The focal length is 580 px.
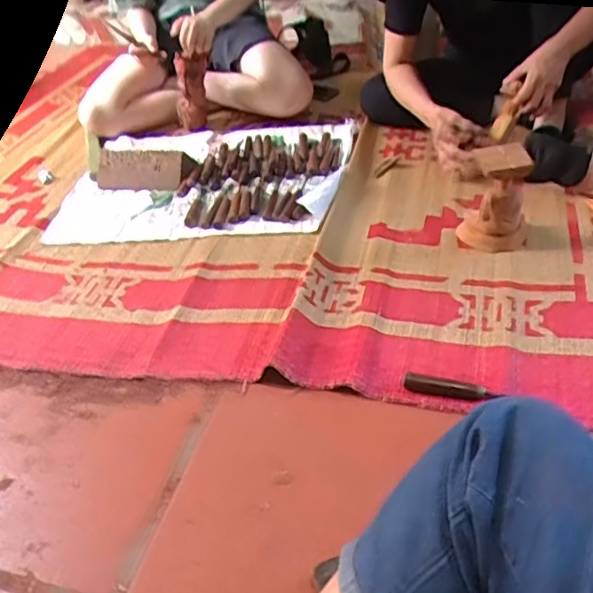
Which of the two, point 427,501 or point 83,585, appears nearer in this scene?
point 427,501

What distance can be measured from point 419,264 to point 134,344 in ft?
1.671

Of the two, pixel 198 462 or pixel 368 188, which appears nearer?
pixel 198 462

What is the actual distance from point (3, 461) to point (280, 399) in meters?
0.382

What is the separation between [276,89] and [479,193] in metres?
0.584

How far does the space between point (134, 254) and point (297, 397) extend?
0.493 m

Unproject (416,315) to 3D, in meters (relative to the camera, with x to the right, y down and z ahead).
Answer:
(0.192, 0.030, 0.925)

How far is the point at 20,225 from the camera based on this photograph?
123.0 centimetres

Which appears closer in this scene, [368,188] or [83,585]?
[83,585]

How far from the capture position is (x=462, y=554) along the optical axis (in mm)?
454

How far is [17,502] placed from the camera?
2.423 feet

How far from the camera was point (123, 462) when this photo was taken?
2.527 ft

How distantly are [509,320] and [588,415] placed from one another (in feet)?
0.631

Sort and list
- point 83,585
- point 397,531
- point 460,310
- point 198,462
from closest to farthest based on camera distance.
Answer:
point 397,531, point 83,585, point 198,462, point 460,310

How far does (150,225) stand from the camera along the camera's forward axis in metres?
1.199

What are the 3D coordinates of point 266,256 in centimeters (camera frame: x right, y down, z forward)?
(-5.6, -7.5, 108.3)

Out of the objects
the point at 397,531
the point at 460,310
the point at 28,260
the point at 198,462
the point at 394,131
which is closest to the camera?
the point at 397,531

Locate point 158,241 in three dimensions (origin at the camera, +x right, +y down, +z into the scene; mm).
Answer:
(-276, -111, 1161)

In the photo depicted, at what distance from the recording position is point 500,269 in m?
1.000

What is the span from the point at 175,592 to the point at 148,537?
7.7cm

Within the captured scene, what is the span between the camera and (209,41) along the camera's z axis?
1.323 m

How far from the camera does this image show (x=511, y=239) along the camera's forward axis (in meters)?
1.037

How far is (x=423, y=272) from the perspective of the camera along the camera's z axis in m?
1.027
